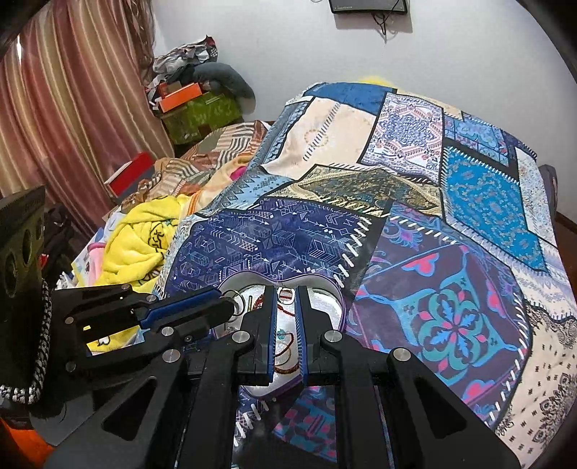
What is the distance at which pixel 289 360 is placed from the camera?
13.1 cm

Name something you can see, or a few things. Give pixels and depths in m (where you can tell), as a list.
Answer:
- box (307, 278): 0.163 m
- patchwork bedspread (451, 289): 0.145 m
- ring (236, 301)

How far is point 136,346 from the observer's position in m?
0.078

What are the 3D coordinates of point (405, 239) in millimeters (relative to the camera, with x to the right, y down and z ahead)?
(114, 0, 182)

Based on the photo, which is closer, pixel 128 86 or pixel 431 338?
pixel 431 338

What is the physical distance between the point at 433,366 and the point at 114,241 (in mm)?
567

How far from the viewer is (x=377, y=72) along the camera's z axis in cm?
88.5

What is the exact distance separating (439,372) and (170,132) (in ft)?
6.110

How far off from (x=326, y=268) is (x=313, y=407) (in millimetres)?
118

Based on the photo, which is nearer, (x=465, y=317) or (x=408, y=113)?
(x=465, y=317)

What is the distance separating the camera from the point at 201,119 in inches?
49.15

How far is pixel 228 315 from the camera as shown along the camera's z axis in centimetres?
13.3

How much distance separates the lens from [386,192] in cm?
25.5

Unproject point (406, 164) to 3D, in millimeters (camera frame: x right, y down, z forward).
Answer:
(243, -144, 369)

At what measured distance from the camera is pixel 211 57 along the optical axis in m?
1.136

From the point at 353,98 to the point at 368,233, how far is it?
464mm

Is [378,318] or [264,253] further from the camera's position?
[264,253]

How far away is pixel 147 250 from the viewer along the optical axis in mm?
390
